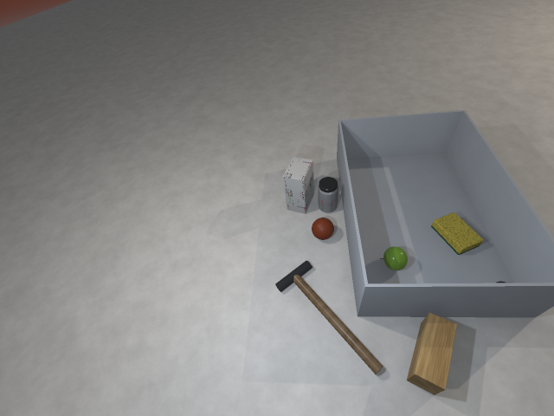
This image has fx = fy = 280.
### What distance separates the point at (323, 308) from the camera (centimetres)? Tell me briefly.
Around 70 centimetres.

### Give the depth of the hammer at (328, 314) relative to the camera. [centimetres] Tell me briefly.
Estimated at 69 centimetres.

### Find the distance between the jar at (328, 194) and the camera. [centimetres] Tell me briefly.
Roughly 85 centimetres from the viewpoint.

### The ball at (323, 228) — depth (centimetres)? Tell me briefly.
Around 81 centimetres.

